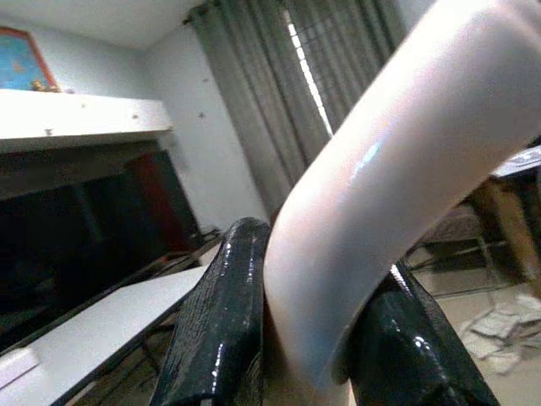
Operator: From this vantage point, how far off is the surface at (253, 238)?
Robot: roughly 0.073 m
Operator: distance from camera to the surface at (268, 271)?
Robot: roughly 0.065 m
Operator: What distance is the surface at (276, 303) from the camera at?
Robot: roughly 0.063 m
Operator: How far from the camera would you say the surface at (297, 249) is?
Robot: roughly 0.061 m
